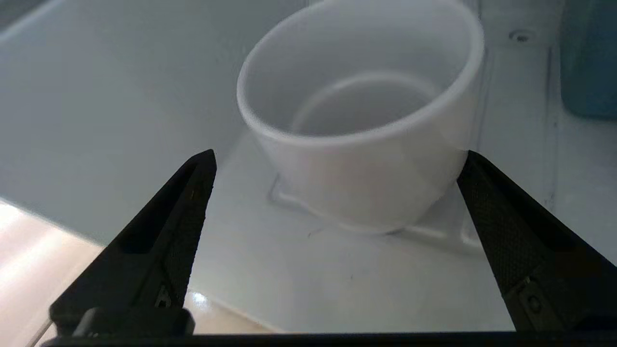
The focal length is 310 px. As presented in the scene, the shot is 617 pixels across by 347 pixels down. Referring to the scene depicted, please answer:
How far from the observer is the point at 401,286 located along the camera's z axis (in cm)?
13.6

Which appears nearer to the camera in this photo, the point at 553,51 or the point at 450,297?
the point at 450,297

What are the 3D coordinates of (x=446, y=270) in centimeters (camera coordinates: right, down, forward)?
(5.7, 4.1, 13.3)

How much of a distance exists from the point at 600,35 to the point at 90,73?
0.220m

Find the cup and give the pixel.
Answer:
[366, 120]

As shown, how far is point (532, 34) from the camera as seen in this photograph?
0.181 m

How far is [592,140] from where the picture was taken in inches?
5.45

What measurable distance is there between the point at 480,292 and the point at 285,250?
9.0 cm

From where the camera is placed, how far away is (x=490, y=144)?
156 millimetres

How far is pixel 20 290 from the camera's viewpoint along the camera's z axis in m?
0.281

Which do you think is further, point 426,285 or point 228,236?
point 228,236

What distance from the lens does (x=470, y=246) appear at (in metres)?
0.134

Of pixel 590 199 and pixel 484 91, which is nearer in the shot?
pixel 590 199

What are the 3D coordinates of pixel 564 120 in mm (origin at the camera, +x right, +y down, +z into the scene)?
(120, -25, 148)

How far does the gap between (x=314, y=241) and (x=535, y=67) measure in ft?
0.500

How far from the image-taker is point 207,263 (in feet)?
0.572

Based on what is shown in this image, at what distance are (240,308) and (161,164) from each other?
0.103 metres

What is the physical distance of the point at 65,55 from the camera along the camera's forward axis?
15.2cm
